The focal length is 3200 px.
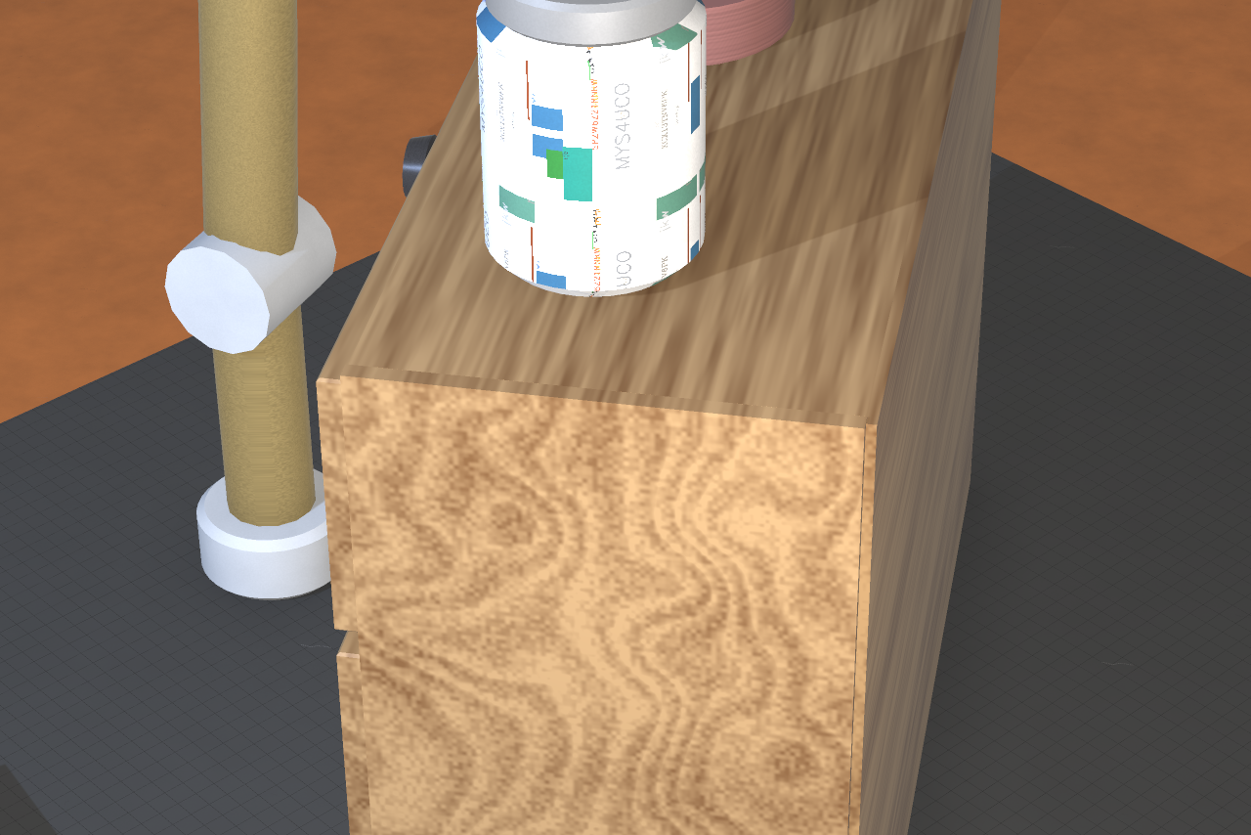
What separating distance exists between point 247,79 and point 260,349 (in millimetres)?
139

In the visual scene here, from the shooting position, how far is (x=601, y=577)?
1.053 m

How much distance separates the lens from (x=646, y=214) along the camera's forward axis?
104.7 cm

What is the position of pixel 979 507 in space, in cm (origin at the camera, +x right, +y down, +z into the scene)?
(17.3, 4.4, 156.1)

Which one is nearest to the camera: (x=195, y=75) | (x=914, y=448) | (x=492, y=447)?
(x=492, y=447)

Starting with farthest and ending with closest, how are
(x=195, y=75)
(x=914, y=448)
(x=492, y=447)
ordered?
(x=195, y=75) > (x=914, y=448) > (x=492, y=447)

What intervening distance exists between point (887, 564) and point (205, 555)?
1.623 ft

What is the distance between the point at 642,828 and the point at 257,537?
0.424 meters

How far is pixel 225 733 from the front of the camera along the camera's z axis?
56.05 inches

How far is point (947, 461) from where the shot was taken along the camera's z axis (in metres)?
1.381

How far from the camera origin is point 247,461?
1.474 metres

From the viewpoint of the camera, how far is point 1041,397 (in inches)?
64.61

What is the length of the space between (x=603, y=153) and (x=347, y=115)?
7.316 feet

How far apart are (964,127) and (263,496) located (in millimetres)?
401

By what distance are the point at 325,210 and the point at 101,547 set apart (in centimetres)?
155.8

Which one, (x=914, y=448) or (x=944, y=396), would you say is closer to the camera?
(x=914, y=448)

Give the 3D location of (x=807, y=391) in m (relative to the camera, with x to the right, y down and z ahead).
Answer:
(0.058, -0.008, 1.019)

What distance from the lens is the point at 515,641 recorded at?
3.529 feet

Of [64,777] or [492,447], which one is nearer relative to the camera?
[492,447]

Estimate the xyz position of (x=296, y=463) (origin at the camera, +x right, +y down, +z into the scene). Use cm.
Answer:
(-15.3, 2.2, 148.2)

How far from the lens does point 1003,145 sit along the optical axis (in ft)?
10.404

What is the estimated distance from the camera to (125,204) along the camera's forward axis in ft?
10.130
